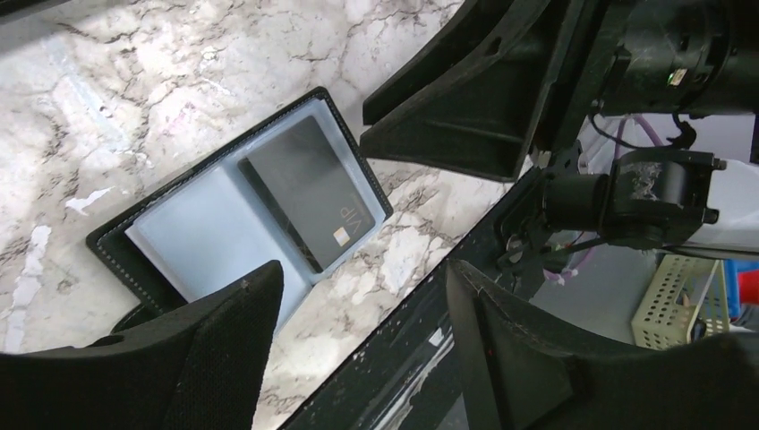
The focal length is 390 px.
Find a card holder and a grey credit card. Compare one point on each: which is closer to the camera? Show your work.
Card holder: pixel (112, 245), depth ≈ 17.6 cm
Grey credit card: pixel (294, 169), depth ≈ 23.2 cm
Depths: 17.6 < 23.2
Closer: card holder
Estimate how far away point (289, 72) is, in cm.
24.1
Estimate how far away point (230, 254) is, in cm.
21.1
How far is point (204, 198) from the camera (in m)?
0.200
